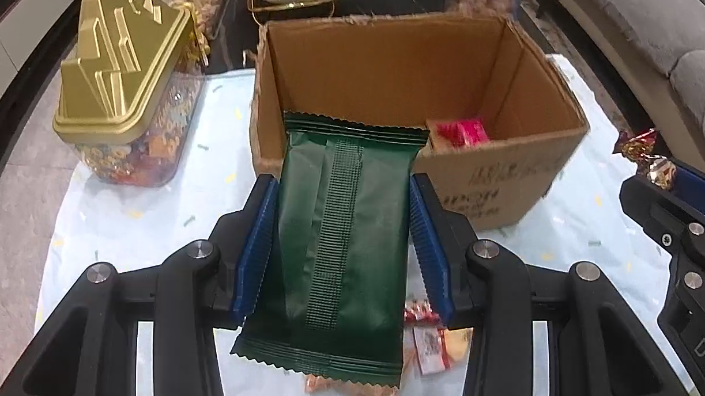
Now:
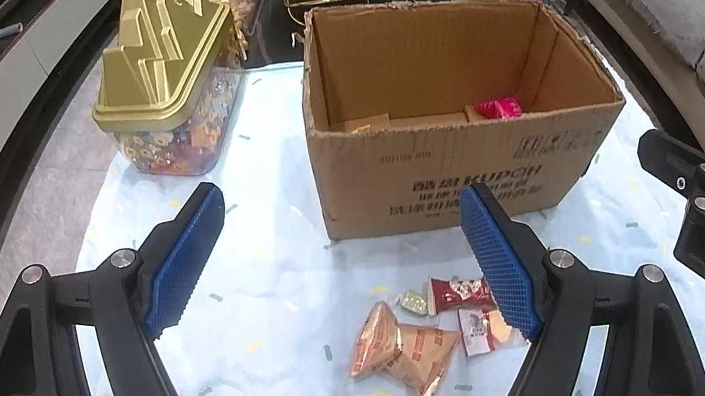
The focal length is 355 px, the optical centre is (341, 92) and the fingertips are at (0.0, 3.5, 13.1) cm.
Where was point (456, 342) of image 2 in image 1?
[411, 360]
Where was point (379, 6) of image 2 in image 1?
[336, 20]
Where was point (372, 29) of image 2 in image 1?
[329, 45]
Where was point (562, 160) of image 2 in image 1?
[521, 184]
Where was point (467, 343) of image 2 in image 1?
[421, 361]
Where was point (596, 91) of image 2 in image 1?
[560, 114]
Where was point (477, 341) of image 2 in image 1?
[432, 359]
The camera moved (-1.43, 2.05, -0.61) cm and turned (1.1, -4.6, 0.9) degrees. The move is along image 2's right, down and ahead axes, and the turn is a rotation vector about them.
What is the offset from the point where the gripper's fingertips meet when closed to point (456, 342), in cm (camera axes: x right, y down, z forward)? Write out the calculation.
In image 1: (411, 360)
Lens distortion: too large to triangulate
Estimated depth ≈ 21.6 cm
Right of the camera ≈ 9.0 cm
Down from the camera ≈ 19.6 cm
From the fingertips = (right, down, depth) - fingertips = (9.0, 19.6, 21.6) - (0.0, 3.5, 13.1) = (9.0, 16.1, 8.5) cm
Between the fingers? no
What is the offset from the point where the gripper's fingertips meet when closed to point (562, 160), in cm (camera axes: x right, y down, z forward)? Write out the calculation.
In image 1: (521, 184)
Lens distortion: significant, but it mostly cancels in the depth
Corrected for the turn = (521, 184) rotated by (-1.1, 4.6, -0.9) degrees = (561, 193)
Disparity in y = 193 - 160 = 33 px
Pixels from centre = 193 - 92 = 101 px
Depth = (focal length · move down - pixels from centre · move ahead) / disparity = (355 · 2.05 - 101 · (-0.61)) / 33 = (727.75 - (-61.61)) / 33 = 789.36 / 33 = 23.9 cm
Right of the camera ≈ 17.5 cm
Down from the camera ≈ 5.4 cm
From the fingertips = (right, down, depth) - fingertips = (17.5, 5.4, 23.9) - (0.0, 3.5, 13.1) = (17.5, 1.9, 10.8) cm
Between the fingers? no
